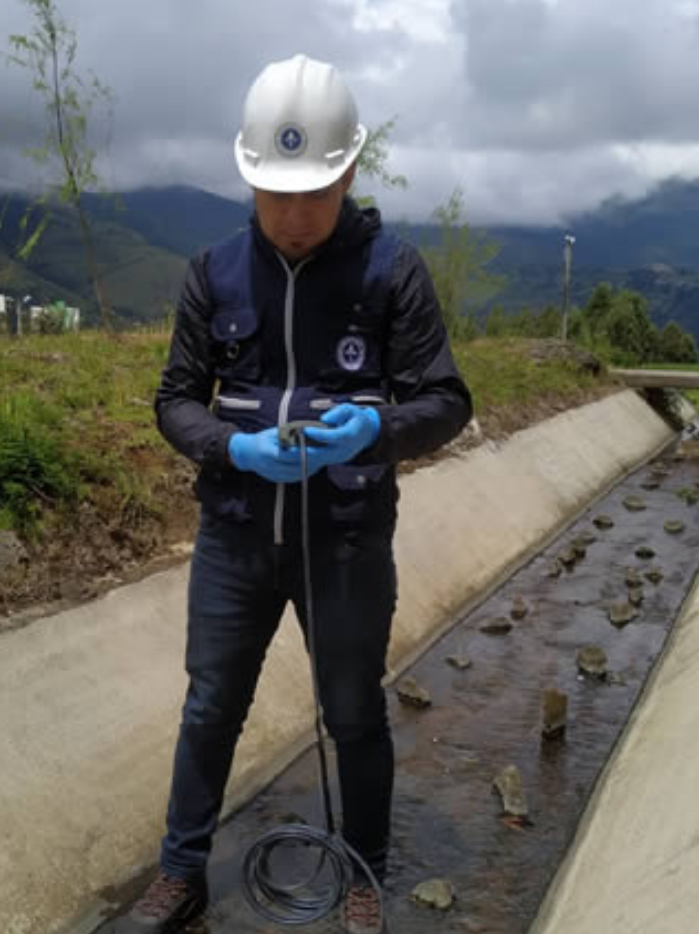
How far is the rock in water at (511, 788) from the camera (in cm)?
418.6
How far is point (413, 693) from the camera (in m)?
5.355
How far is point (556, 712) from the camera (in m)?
4.879
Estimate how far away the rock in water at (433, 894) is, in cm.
338.5
